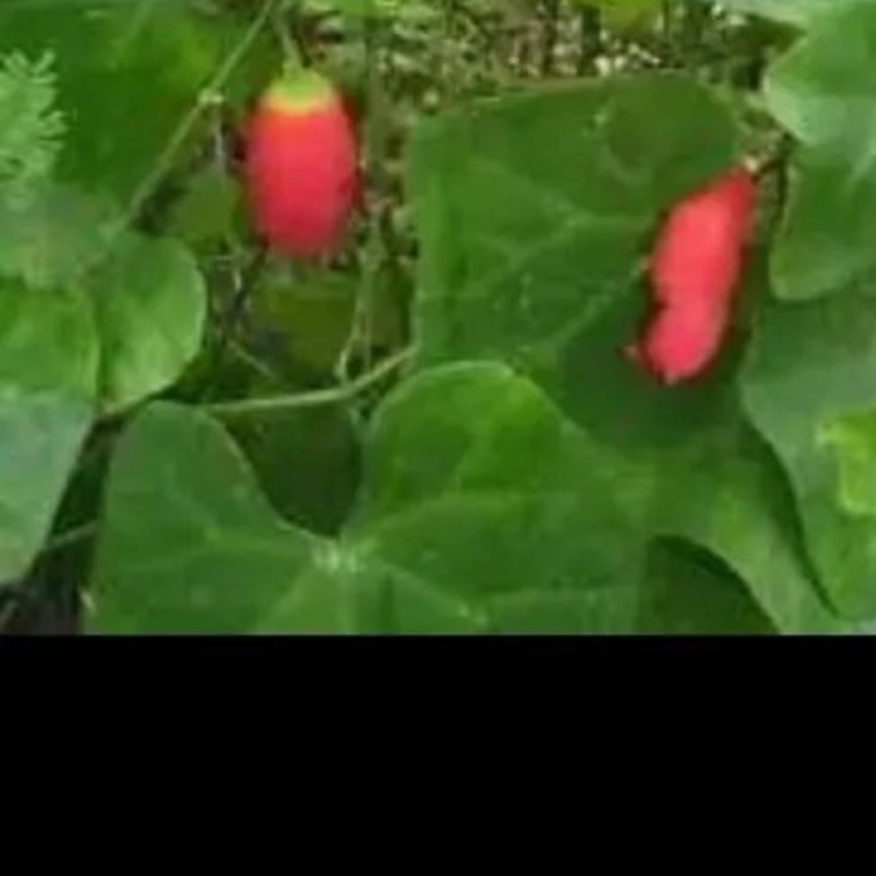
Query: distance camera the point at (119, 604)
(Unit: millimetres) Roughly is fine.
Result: 758
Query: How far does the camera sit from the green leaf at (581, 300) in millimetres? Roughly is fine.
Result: 819
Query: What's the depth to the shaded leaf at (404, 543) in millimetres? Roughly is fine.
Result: 767
